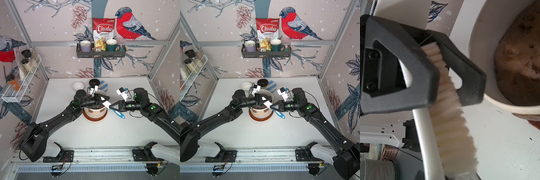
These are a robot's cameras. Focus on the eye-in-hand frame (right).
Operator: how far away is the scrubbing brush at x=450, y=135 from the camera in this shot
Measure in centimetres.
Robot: About 8.9 centimetres from the camera.
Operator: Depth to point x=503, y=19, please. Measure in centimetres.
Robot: Around 28.8 centimetres.
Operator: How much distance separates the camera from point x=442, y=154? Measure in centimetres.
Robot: Approximately 8.5 centimetres.
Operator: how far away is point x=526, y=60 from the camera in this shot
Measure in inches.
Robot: I'd estimate 9.7 inches.
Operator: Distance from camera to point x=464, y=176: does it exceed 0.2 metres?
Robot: No.
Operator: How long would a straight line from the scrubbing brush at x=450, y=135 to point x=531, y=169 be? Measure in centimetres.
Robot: Looks like 29.9 centimetres.
